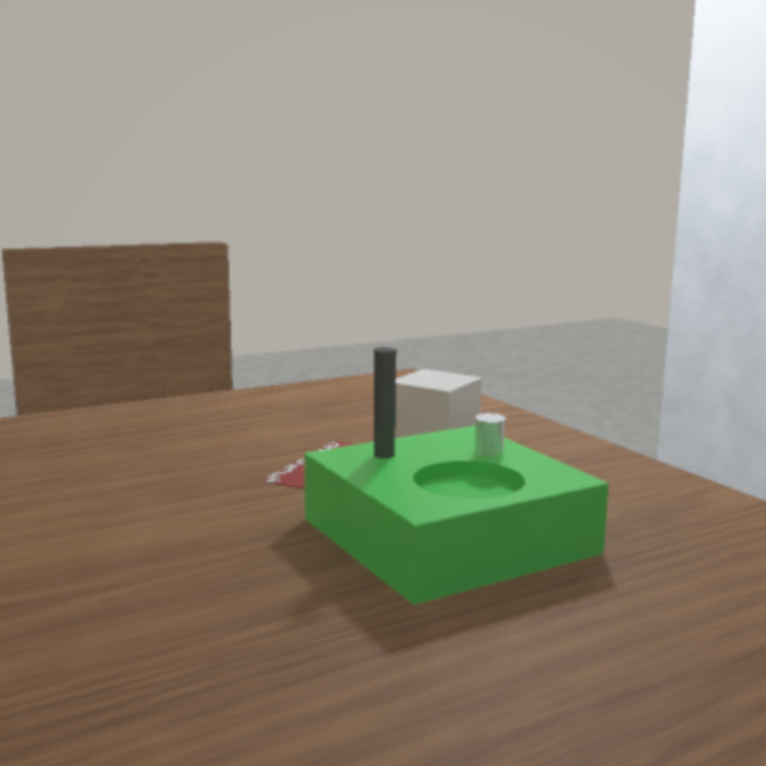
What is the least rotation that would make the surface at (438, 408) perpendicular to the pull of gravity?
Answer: 90 degrees
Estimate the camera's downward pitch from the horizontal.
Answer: 14 degrees
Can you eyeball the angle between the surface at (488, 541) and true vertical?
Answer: 0 degrees
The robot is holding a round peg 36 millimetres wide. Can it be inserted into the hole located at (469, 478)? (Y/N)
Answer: Y
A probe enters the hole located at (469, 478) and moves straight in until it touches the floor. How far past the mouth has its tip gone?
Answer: 8 millimetres
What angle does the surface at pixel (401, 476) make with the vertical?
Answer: 90 degrees
